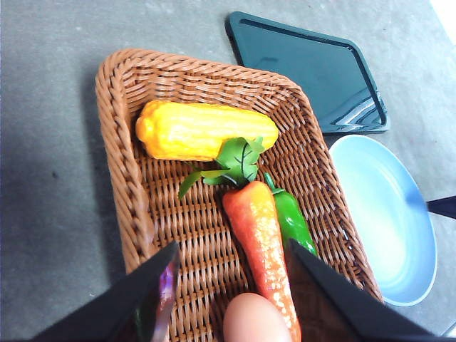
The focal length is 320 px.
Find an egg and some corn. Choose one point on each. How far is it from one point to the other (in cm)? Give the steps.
Egg: at (256, 318), depth ≈ 21.9 cm
Corn: at (192, 130), depth ≈ 23.5 cm
Gap in the image plane ≈ 13.7 cm
Depth gap = 23.5 - 21.9 = 1.6 cm
Straight-line distance = √(gap in the image plane² + depth gap²) = √(13.7² + 1.6²) = 13.8 cm
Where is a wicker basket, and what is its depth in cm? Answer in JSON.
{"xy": [118, 142], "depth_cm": 19.3}
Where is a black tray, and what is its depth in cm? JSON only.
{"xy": [313, 78], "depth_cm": 44.9}
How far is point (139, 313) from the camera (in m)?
0.083
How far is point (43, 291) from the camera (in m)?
0.200
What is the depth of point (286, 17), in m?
0.475
